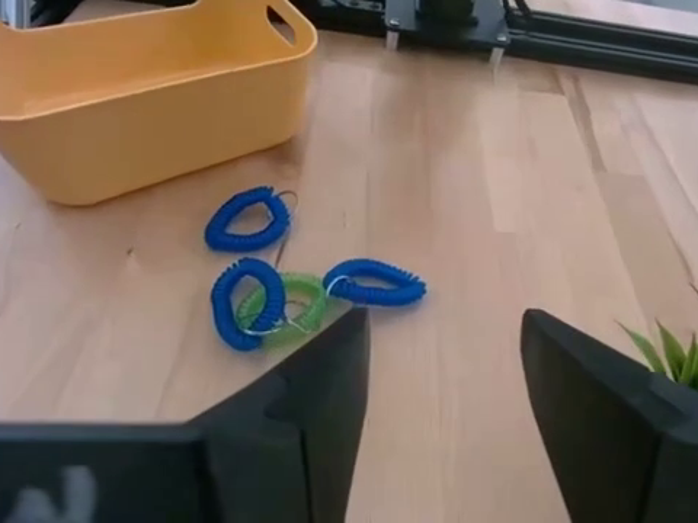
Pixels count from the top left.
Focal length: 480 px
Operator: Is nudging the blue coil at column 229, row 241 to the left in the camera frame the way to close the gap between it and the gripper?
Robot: no
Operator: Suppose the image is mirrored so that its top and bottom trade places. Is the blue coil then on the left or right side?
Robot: left
